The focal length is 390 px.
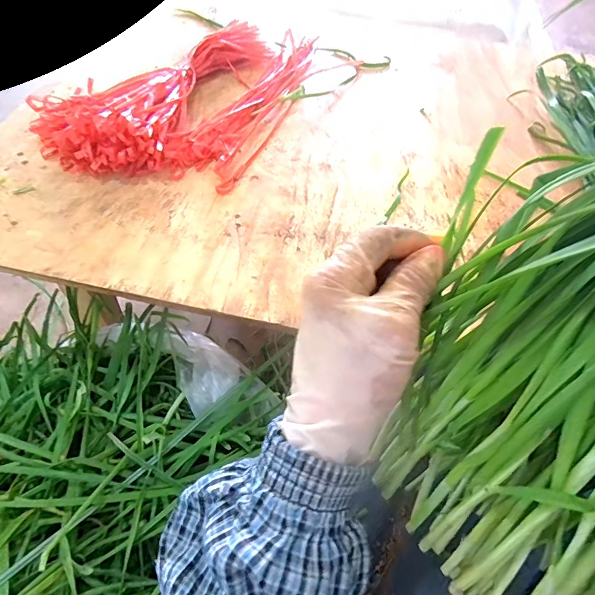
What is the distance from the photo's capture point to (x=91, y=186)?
404mm

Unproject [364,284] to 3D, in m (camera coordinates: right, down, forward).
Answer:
(0.032, -0.006, 0.182)

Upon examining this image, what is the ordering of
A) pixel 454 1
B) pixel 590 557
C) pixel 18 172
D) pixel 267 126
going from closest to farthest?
pixel 590 557, pixel 18 172, pixel 267 126, pixel 454 1

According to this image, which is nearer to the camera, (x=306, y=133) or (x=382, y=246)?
(x=382, y=246)

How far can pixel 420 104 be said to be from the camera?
52.4 centimetres

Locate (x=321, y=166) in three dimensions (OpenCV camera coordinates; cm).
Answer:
(2.7, -15.0, 44.2)

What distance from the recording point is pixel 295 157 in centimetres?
45.0

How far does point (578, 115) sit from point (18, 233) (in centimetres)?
68.1

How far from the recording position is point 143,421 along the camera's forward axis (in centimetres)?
38.4

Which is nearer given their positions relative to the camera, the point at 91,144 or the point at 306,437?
the point at 306,437

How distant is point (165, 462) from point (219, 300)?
16.3 cm

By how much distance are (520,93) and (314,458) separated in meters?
0.596

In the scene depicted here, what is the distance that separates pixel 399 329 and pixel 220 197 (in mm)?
294

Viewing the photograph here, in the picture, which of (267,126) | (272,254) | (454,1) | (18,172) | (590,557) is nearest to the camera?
(590,557)

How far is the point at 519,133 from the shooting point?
1.639 feet

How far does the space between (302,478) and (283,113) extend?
45.2 centimetres

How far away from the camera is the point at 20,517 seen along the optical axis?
12.26 inches

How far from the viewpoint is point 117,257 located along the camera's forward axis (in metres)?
0.355

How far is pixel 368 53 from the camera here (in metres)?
1.143

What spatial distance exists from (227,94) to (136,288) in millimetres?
322

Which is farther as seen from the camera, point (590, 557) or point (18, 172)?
point (18, 172)

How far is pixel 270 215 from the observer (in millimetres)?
395

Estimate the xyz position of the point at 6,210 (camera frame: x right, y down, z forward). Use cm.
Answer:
(-28.6, -8.5, 37.9)
